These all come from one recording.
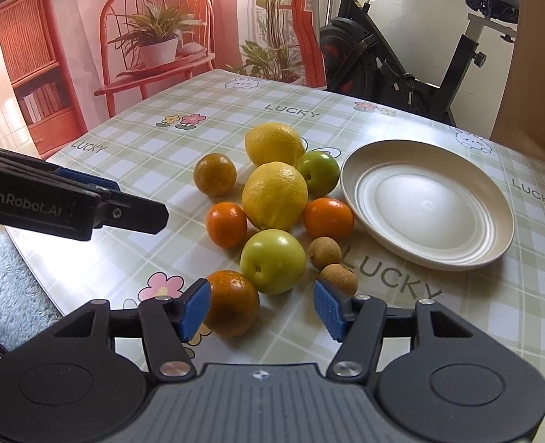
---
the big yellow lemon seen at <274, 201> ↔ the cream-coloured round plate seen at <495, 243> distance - 21.0 cm.
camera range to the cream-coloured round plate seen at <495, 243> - 21.6 cm.
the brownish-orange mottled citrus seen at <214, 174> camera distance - 27.0 cm.
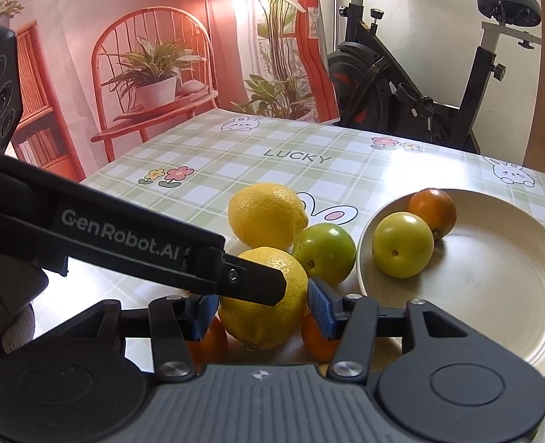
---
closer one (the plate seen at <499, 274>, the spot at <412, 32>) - The plate seen at <499, 274>.
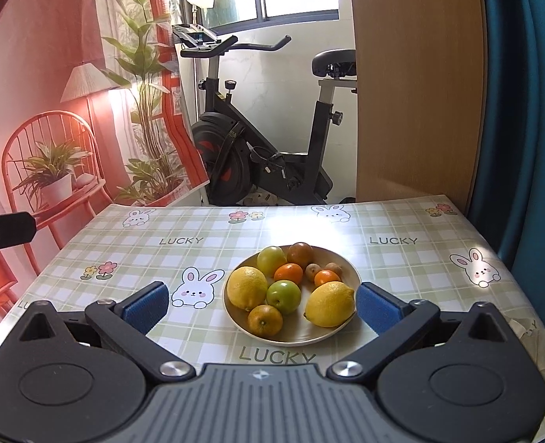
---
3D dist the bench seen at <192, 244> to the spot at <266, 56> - 117.3 cm.
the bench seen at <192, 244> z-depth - 55.0 cm.
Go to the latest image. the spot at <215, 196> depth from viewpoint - 153.7 cm.
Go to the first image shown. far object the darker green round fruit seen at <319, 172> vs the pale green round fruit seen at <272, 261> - The darker green round fruit.
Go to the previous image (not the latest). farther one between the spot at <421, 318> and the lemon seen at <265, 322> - The lemon seen at <265, 322>.
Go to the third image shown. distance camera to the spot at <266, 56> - 132.2 cm.
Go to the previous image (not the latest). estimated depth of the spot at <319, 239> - 18.9 cm.
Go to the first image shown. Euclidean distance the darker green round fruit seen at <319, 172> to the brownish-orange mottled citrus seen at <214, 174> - 9.7 cm.
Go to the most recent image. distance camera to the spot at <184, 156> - 133.0 cm.
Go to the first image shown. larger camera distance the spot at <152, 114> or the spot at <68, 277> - The spot at <152, 114>.
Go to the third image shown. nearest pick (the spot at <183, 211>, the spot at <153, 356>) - The spot at <153, 356>.
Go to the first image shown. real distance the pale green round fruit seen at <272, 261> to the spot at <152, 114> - 40.1 cm.
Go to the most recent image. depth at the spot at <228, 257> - 50.9 cm.
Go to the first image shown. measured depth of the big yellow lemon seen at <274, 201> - 22.6 cm.
